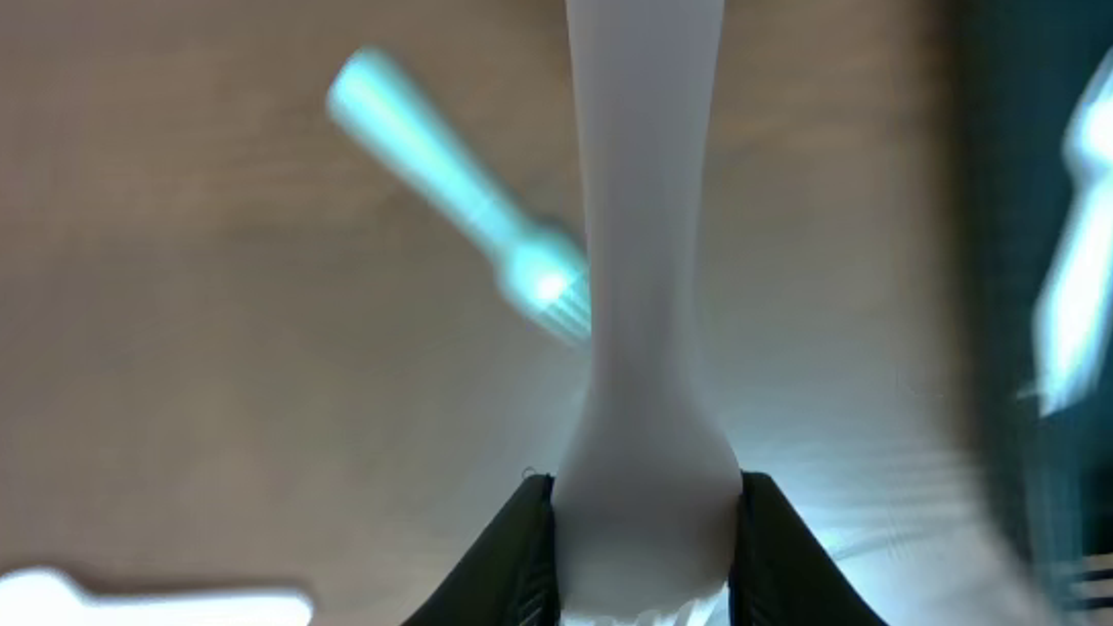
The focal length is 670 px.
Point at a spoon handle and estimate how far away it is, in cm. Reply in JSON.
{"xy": [248, 614], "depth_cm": 31.8}
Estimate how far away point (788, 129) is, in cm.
29.1
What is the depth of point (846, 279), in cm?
29.7
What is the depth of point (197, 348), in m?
0.309
